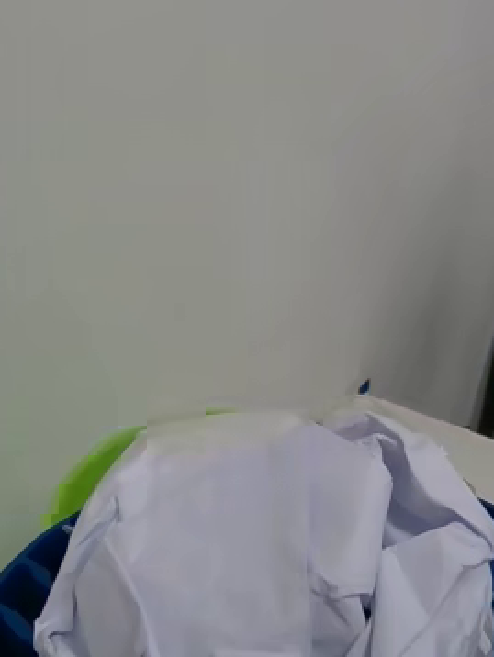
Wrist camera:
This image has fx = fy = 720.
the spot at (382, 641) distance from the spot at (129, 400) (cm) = 46
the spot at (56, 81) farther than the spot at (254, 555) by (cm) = 30
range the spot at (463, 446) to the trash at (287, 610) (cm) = 75
